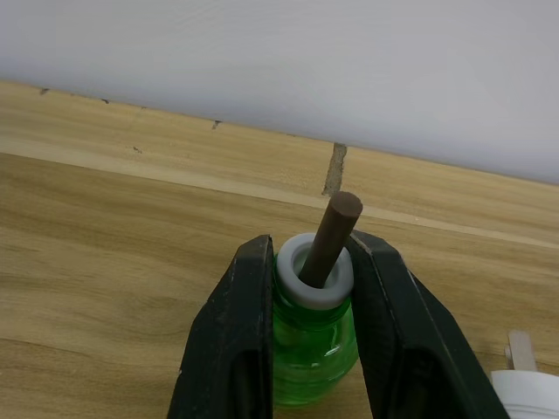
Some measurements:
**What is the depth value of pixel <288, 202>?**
The depth is 18.2 centimeters.

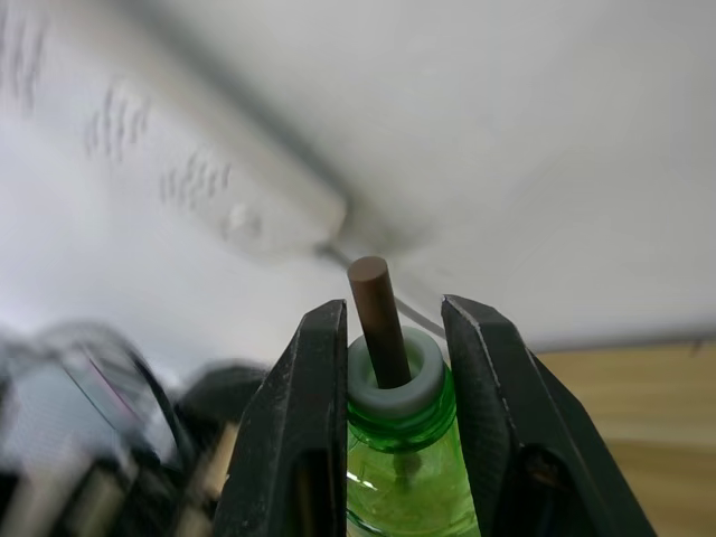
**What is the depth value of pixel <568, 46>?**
The depth is 14.0 centimeters.

